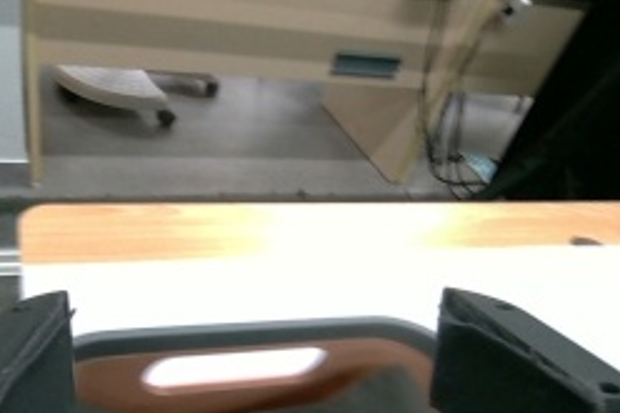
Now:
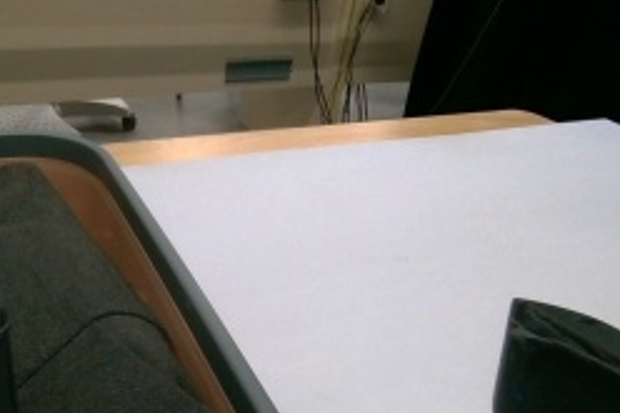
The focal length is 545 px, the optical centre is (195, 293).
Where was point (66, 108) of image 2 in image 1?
[155, 71]
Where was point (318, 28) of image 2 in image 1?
[438, 30]
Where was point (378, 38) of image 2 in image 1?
[497, 49]
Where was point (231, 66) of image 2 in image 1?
[339, 57]
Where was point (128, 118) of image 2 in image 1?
[213, 84]
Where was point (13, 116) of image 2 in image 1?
[101, 68]
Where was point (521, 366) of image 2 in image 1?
on the gripper
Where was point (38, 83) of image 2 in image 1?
[145, 50]
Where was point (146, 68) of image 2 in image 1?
[255, 49]
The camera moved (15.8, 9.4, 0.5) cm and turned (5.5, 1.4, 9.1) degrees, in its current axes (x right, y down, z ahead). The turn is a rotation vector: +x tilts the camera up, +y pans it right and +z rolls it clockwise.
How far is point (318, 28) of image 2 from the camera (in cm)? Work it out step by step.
Same point in image 1: (438, 30)
Lens distortion: small
Corrected for the turn = (438, 30) rotated by (-5.5, -1.4, -9.1) degrees = (374, 62)
Shift in x = 374 - 318 = 56 px
Pixels from centre = 374 - 195 = 179 px
Depth = (focal length * move right - pixels from centre * move ahead) / shift = (545 * 15.8 - 179 * 0.5) / 56 = (8611 - 89.5) / 56 = 8521.5 / 56 = 152.2 cm
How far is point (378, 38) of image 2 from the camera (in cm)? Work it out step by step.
Same point in image 1: (497, 49)
Lens distortion: small
Corrected for the turn = (497, 49) rotated by (-5.5, -1.4, -9.1) degrees = (432, 71)
Shift in x = 432 - 378 = 54 px
Pixels from centre = 432 - 195 = 237 px
Depth = (focal length * move right - pixels from centre * move ahead) / shift = (545 * 15.8 - 237 * 0.5) / 54 = (8611 - 118.5) / 54 = 8492.5 / 54 = 157.3 cm
